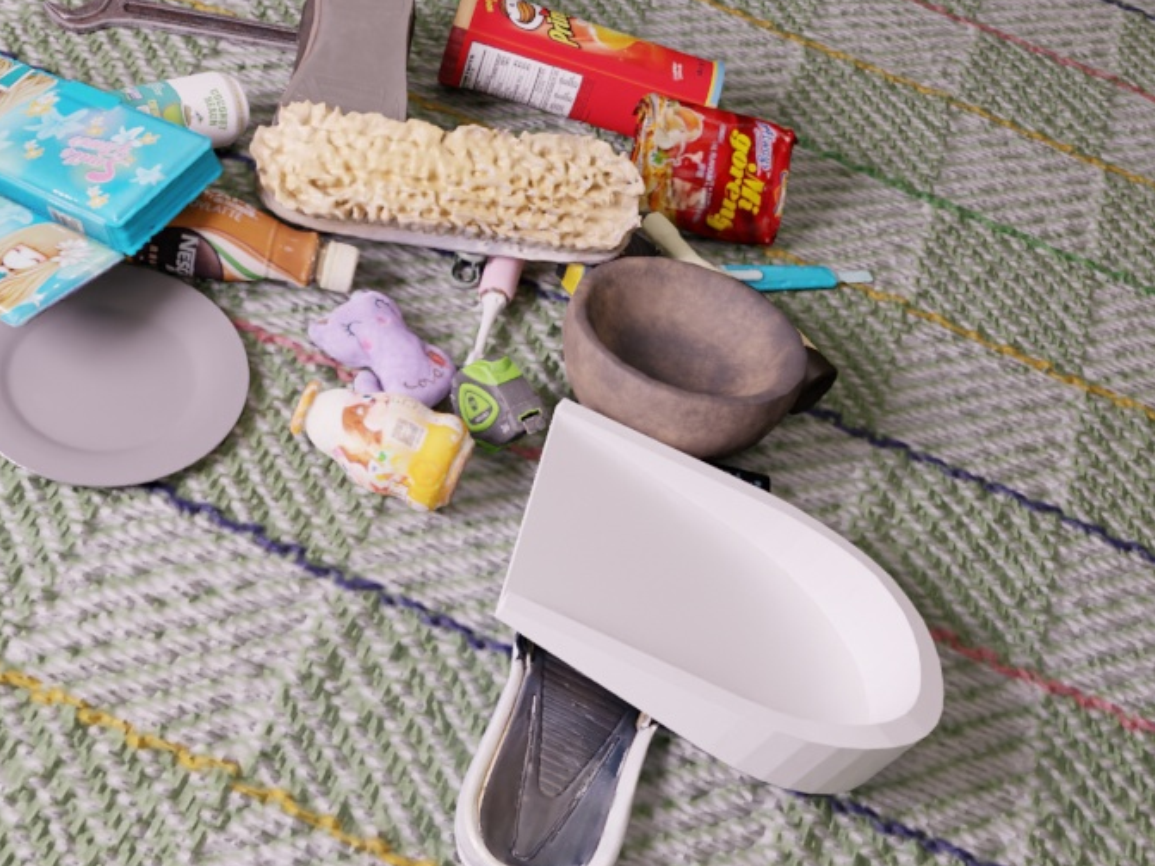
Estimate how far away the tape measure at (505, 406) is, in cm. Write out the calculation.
Edges: (452, 400), (542, 400)
True span across the view ≈ 5.8 cm
Span in pixels = 542 − 452 = 90 px
Focal length ≈ 1580 px
Depth = focal length × true span ÷ span in pixels = 1580 × 5.8 ÷ 90 = 101.8 cm
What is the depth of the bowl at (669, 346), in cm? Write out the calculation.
Edges: (570, 296), (796, 400)
True span across the view ≈ 16.5 cm
Span in pixels = √((796 − 570)² + (400 − 296)²) = 249 px
Depth = focal length × true span ÷ span in pixels = 1580 × 16.5 ÷ 249 = 104.7 cm
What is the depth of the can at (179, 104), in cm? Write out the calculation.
Edges: (124, 88), (234, 142)
True span across the view ≈ 8.8 cm
Span in pixels = √((234 − 124)² + (142 − 88)²) = 123 px
Depth = focal length × true span ÷ span in pixels = 1580 × 8.8 ÷ 123 = 113.0 cm
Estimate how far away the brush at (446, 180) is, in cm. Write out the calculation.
Edges: (249, 153), (640, 200)
True span across the view ≈ 27.0 cm
Span in pixels = √((640 − 249)² + (200 − 153)²) = 394 px
Depth = focal length × true span ÷ span in pixels = 1580 × 27.0 ÷ 394 = 108.3 cm
